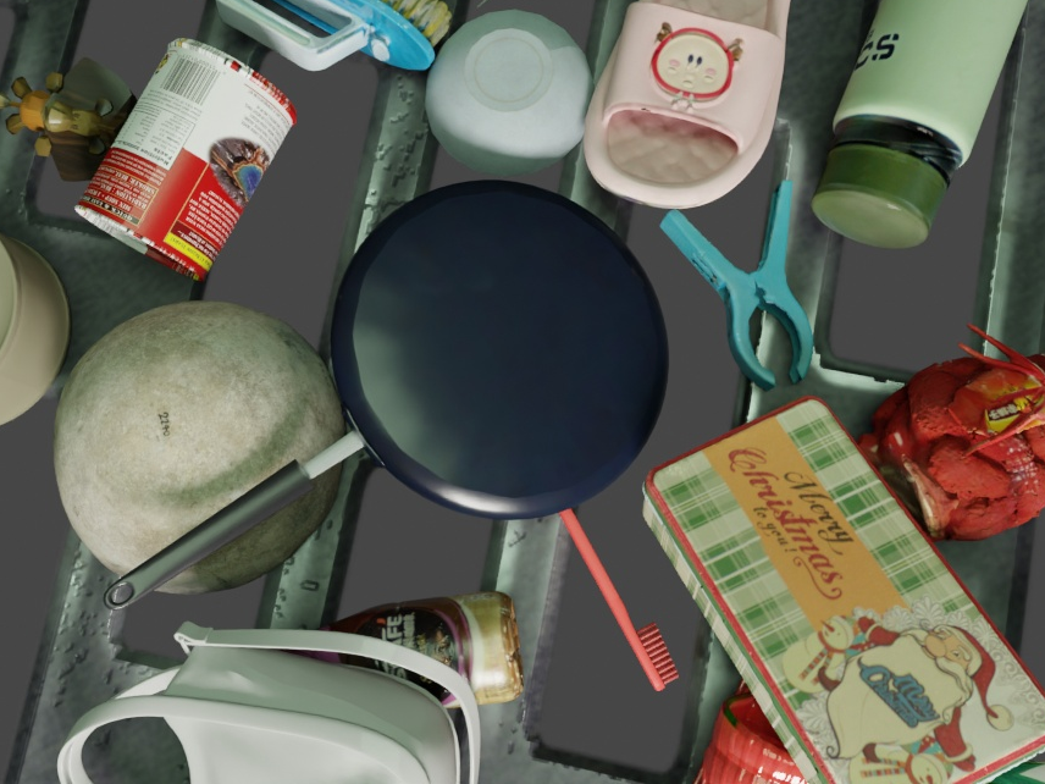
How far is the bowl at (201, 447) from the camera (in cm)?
64.3
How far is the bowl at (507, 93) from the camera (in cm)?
68.4
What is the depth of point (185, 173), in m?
0.626
